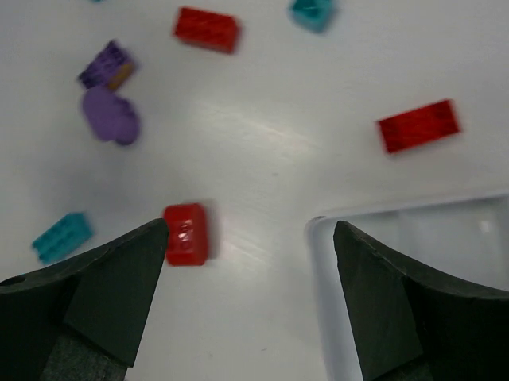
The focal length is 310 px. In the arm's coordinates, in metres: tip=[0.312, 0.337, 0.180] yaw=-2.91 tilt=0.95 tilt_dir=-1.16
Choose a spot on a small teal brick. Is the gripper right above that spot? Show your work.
Small teal brick: at (69, 233)
Where the gripper would land: (298, 216)
Error right in the image ≈ -0.251 m
Error up in the image ≈ -0.021 m
Image right, in the arm's axes = (cos(yaw), sin(yaw)) = (cos(-2.91), sin(-2.91)) = (-0.973, -0.230)
Image up, in the arm's axes = (-sin(yaw), cos(yaw)) = (0.230, -0.973)
Move = error right × image right + error up × image up = -0.251 × (-0.973, -0.230) + (-0.021) × (0.230, -0.973) = (0.239, 0.078) m
Target = tip + move = (0.312, 0.337) + (0.239, 0.078) = (0.551, 0.415) m
Length of the move = √(0.239² + 0.078²) = 0.251 m
Lined up (within 0.02 m)? 0.251 ≥ 0.02, so no
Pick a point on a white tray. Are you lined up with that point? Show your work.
White tray: at (456, 234)
Where the gripper would land: (298, 216)
Error right in the image ≈ 0.138 m
Error up in the image ≈ -0.015 m
Image right, in the arm's axes = (cos(yaw), sin(yaw)) = (cos(-2.91), sin(-2.91)) = (-0.973, -0.230)
Image up, in the arm's axes = (-sin(yaw), cos(yaw)) = (0.230, -0.973)
Move = error right × image right + error up × image up = 0.138 × (-0.973, -0.230) + (-0.015) × (0.230, -0.973) = (-0.138, -0.017) m
Target = tip + move = (0.312, 0.337) + (-0.138, -0.017) = (0.174, 0.320) m
Length of the move = √((-0.138)² + (-0.017)²) = 0.139 m
Lined up (within 0.02 m)? 0.139 ≥ 0.02, so no
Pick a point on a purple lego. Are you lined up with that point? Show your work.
Purple lego: at (114, 121)
Where the gripper would land: (298, 216)
Error right in the image ≈ -0.182 m
Error up in the image ≈ 0.097 m
Image right, in the arm's axes = (cos(yaw), sin(yaw)) = (cos(-2.91), sin(-2.91)) = (-0.973, -0.230)
Image up, in the arm's axes = (-sin(yaw), cos(yaw)) = (0.230, -0.973)
Move = error right × image right + error up × image up = -0.182 × (-0.973, -0.230) + 0.097 × (0.230, -0.973) = (0.199, -0.053) m
Target = tip + move = (0.312, 0.337) + (0.199, -0.053) = (0.511, 0.284) m
Length of the move = √(0.199² + (-0.053)²) = 0.206 m
Lined up (within 0.02 m)? 0.206 ≥ 0.02, so no
